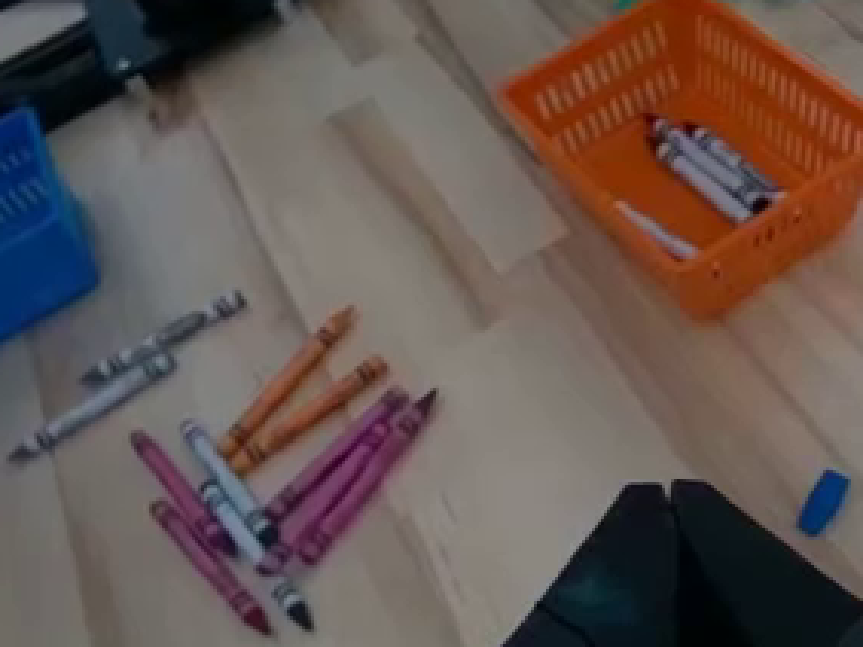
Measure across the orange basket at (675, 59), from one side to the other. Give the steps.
True size ≈ 11.7 cm
Edges: (603, 225), (785, 49)
Size in pixels = √((785 - 603)² + (225 - 49)²) = 253 px
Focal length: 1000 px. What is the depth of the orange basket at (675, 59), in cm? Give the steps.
Depth = focal length × true size / size in pixels = 1000 × 11.7 / 253 = 46.2 cm
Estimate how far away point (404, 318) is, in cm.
47.8
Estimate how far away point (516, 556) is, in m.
0.394
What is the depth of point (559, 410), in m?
0.428
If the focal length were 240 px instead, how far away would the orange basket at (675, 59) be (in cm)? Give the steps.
Depth = focal length × true size / size in pixels = 240 × 11.7 / 253 = 11.1 cm
